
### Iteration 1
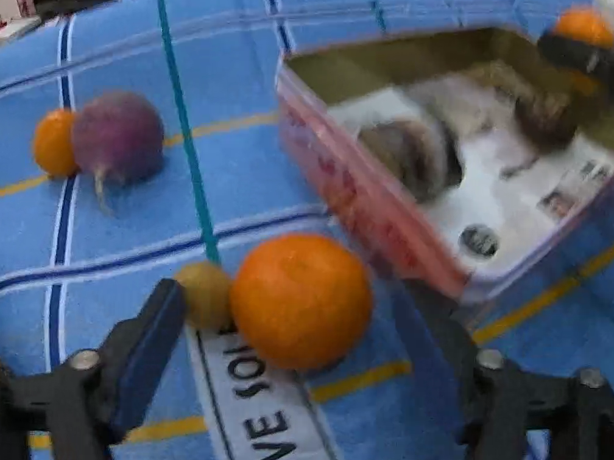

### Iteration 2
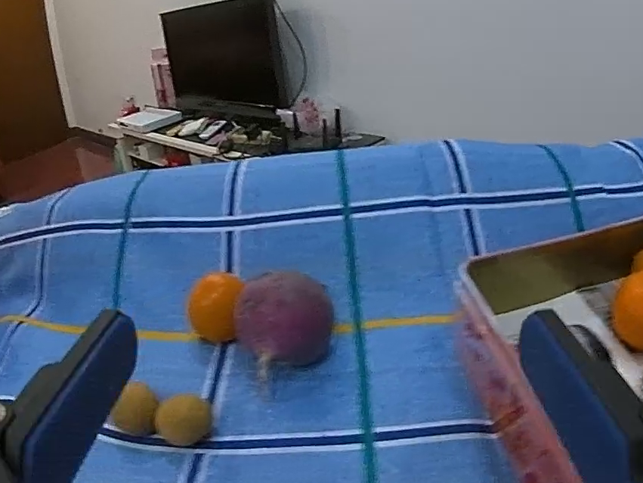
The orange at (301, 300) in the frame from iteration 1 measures 1.7 in across.
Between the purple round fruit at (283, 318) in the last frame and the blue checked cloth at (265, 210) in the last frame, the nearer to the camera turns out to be the purple round fruit.
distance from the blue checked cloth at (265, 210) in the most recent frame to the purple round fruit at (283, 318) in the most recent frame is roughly 4.2 in
